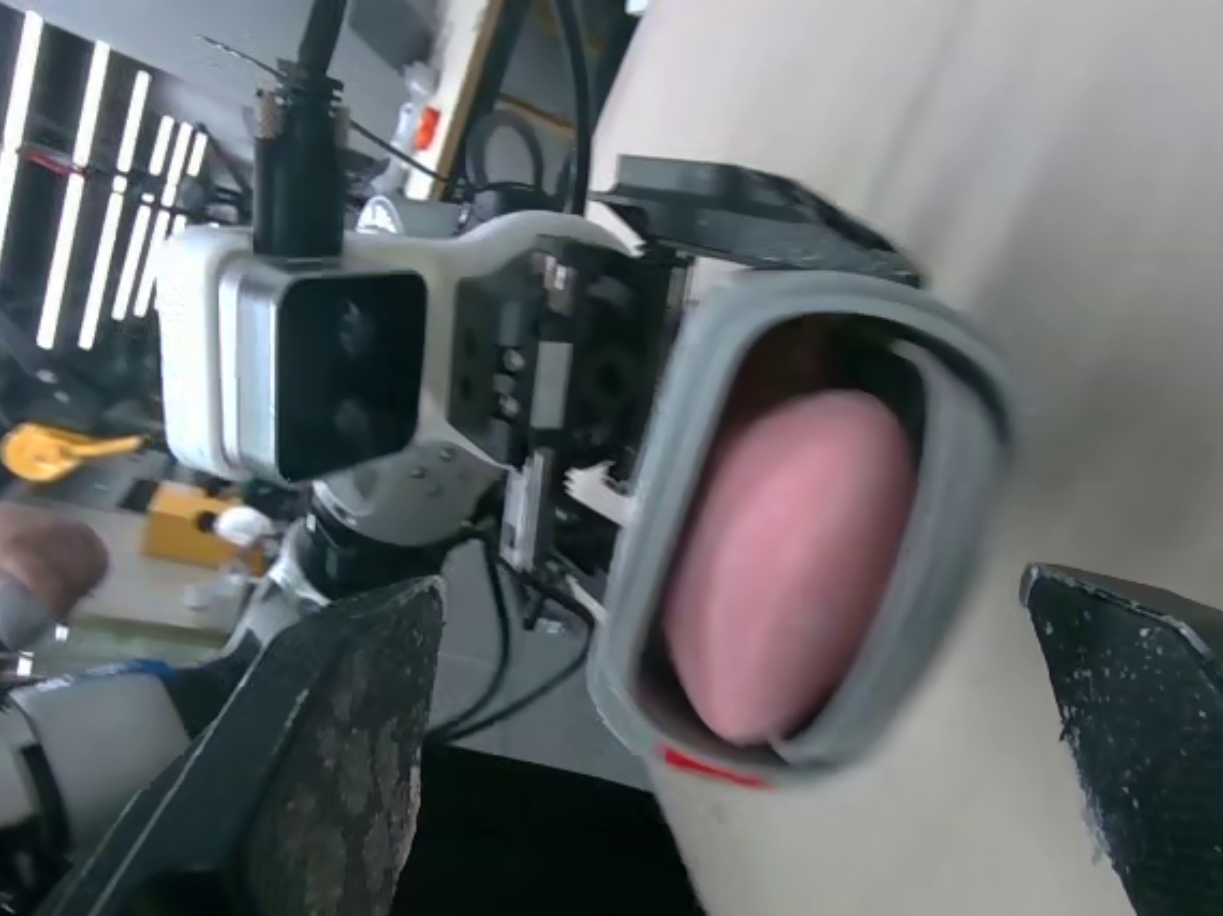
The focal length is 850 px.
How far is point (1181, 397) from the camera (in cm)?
16.6
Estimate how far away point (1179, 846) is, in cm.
7.0
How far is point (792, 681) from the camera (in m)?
0.096
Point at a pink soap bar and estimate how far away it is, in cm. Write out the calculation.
Location: (784, 558)
Edges: (717, 735), (854, 391)
Span in pixels = sqrt((854 - 717)**2 + (735 - 391)**2) = 370 px
Real span ~ 4.4 cm
Depth = focal length * real span / span in pixels = 850 * 4.4 / 370 = 10.1 cm
